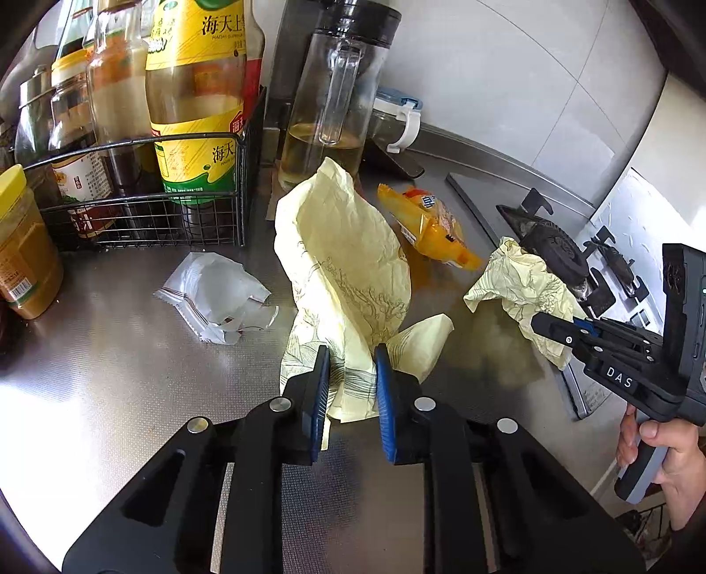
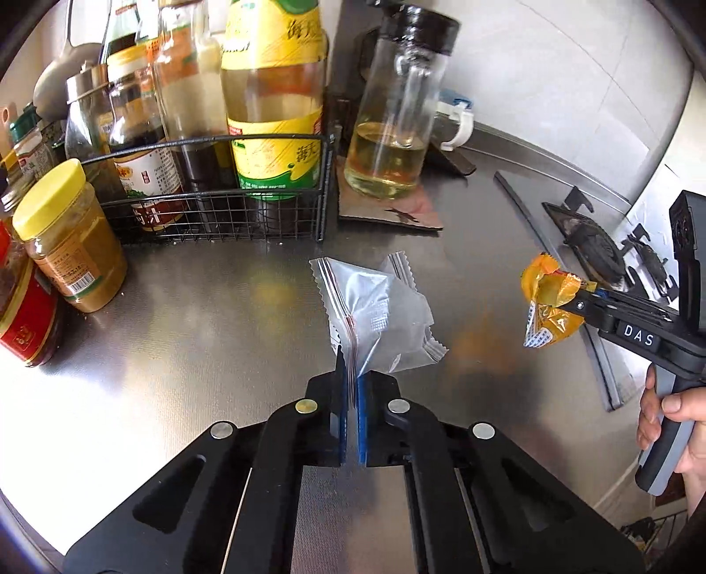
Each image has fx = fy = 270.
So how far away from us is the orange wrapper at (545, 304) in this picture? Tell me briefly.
It's roughly 0.143 meters from the lens.

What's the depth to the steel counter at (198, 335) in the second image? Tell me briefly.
Estimated at 0.160 meters.

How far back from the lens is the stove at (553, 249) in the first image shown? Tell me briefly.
0.299 meters or so.

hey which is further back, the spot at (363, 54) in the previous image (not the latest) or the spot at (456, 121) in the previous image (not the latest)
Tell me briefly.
The more distant is the spot at (456, 121) in the previous image (not the latest).

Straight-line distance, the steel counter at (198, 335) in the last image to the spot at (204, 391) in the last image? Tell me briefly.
approx 0.040 meters

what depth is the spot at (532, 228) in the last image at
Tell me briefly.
I'd say 0.308 meters.

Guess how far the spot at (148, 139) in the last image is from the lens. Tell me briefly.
Looks like 0.131 meters.

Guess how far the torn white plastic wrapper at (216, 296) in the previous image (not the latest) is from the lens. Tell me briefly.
Depth: 0.133 meters.

